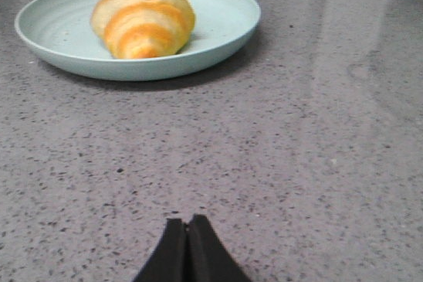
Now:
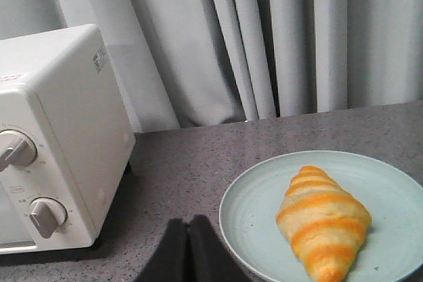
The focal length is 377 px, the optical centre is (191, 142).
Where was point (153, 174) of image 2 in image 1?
out of view
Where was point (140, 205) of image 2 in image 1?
out of view
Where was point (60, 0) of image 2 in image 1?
out of view
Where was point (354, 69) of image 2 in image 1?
out of view
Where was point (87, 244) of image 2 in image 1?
out of view
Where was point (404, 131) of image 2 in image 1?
out of view
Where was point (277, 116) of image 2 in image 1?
out of view
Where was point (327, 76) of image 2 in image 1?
out of view
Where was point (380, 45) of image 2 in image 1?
out of view
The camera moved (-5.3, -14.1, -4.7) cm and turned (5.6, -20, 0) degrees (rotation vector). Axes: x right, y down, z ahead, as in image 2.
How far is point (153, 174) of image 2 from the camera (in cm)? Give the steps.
Match in image 1: out of view, so can't triangulate
Estimated depth ≈ 52.8 cm
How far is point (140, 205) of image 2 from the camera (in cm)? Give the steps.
Match in image 1: out of view, so can't triangulate
Estimated depth ≈ 47.2 cm
